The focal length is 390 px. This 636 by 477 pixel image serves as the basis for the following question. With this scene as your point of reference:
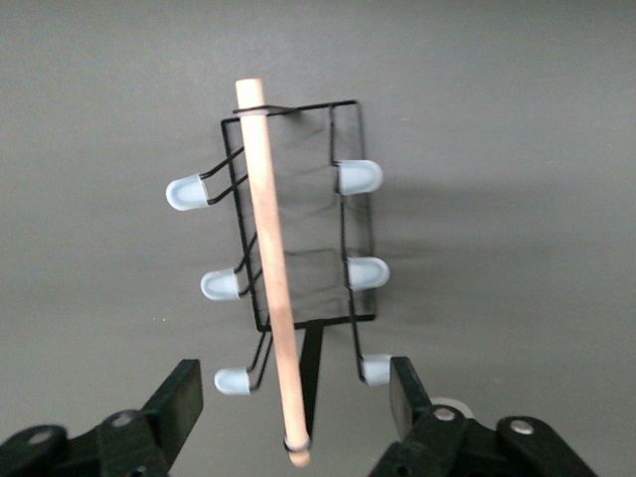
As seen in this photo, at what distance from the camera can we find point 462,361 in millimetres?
437

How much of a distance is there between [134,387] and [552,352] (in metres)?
0.49

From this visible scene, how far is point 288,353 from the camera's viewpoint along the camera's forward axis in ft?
0.79

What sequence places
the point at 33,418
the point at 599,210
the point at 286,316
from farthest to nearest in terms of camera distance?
the point at 33,418 > the point at 599,210 > the point at 286,316

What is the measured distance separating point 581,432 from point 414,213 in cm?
34.5

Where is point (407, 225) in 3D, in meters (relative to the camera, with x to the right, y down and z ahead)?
(0.089, -0.018, 0.393)

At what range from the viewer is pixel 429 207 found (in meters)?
0.39

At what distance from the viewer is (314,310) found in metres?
0.43

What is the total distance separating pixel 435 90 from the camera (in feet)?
1.16

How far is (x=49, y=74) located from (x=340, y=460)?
0.54 meters

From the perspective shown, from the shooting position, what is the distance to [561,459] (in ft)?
0.29

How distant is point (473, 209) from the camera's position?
1.264ft

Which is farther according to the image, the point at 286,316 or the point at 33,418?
the point at 33,418

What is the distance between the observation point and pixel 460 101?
1.170 feet

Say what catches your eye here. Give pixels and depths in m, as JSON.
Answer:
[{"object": "rod", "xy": [270, 269], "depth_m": 0.225}]

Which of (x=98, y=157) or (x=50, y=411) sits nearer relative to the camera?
(x=98, y=157)

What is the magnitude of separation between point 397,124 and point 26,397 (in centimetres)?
55.0

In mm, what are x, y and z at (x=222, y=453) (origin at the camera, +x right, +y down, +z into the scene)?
(-128, 272, 493)
